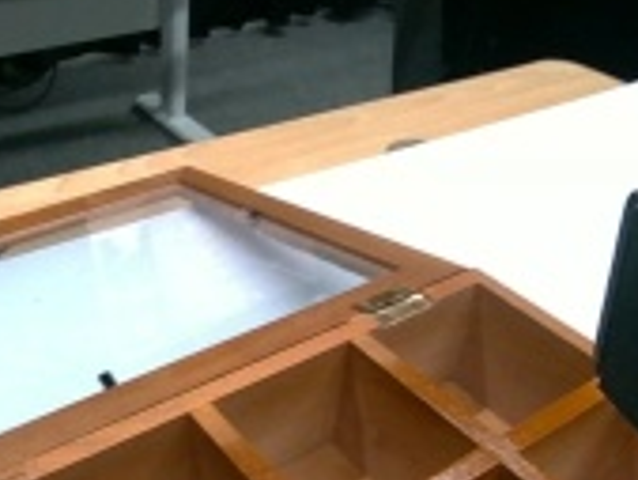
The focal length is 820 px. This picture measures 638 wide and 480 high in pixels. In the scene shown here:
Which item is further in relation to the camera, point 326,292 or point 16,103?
point 16,103

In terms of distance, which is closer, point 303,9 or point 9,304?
point 9,304

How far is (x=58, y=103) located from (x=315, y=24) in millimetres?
1028

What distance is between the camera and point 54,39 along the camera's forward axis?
1.84 meters

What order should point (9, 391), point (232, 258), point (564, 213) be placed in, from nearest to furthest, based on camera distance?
1. point (9, 391)
2. point (232, 258)
3. point (564, 213)

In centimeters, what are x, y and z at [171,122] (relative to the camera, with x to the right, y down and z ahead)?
(-36.7, -28.7, 200.2)

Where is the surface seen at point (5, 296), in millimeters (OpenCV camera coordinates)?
(-139, 25, 347)

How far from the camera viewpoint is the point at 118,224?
1.327 ft

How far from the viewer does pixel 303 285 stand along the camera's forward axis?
0.35 meters

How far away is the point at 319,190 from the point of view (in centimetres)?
47.2

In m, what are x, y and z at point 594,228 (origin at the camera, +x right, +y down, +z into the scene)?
(0.147, -0.006, 0.467)

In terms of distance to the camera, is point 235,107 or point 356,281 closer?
point 356,281

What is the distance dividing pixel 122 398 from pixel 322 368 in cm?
6.8

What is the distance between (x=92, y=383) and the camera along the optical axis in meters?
0.31

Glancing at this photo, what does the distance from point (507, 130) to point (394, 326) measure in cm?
31.1

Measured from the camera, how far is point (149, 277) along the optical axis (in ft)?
1.21

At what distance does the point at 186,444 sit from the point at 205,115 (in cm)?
191.9

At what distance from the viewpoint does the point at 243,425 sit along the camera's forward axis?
25.8 centimetres

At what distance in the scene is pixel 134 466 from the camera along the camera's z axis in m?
0.23

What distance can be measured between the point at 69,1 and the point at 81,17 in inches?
1.78

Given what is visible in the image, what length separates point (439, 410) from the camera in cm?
25.3

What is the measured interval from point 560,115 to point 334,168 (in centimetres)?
19.5

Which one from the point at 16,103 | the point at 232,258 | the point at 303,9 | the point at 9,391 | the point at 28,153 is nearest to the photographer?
the point at 9,391
